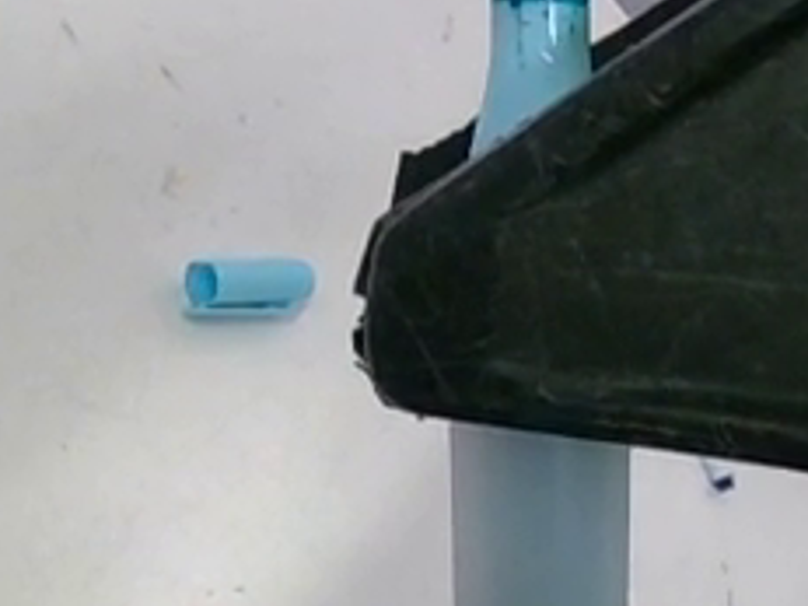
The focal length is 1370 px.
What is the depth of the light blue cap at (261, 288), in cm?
46.4
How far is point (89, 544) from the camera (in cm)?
41.3
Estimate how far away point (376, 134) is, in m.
0.55
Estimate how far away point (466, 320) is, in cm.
8.9
